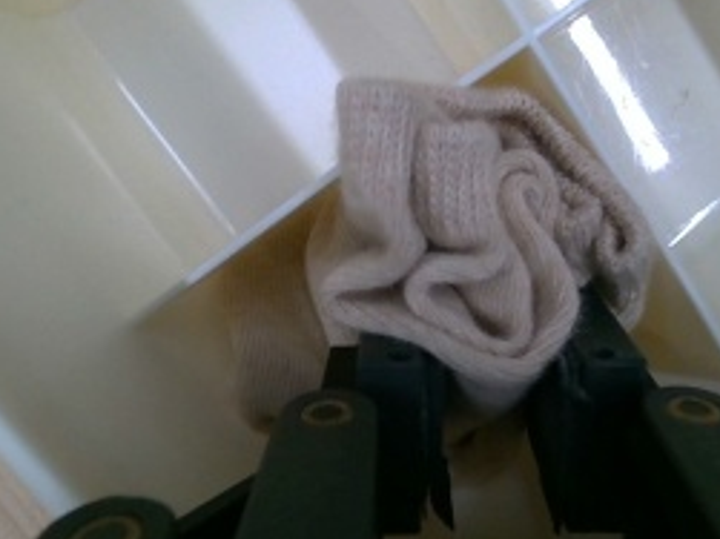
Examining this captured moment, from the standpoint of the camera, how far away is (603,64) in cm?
12.1

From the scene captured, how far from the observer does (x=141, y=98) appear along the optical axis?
0.126 meters

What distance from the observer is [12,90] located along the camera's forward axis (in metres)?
0.099

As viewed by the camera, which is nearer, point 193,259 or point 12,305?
point 12,305

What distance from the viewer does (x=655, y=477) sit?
0.061m

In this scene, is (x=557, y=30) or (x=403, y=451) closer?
(x=403, y=451)

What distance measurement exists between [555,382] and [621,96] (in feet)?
0.241

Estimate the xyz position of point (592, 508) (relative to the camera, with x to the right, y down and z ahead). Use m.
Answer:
(0.028, 0.029, 0.074)

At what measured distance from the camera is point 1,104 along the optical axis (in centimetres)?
9.3

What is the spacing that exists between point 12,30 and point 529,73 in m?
0.093

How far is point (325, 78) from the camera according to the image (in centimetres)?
12.5

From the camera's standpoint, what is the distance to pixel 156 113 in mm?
126

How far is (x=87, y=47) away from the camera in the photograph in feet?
0.406

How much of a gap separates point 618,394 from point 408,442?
0.025 metres

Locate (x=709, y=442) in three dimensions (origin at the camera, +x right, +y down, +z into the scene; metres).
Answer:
(0.036, 0.018, 0.060)
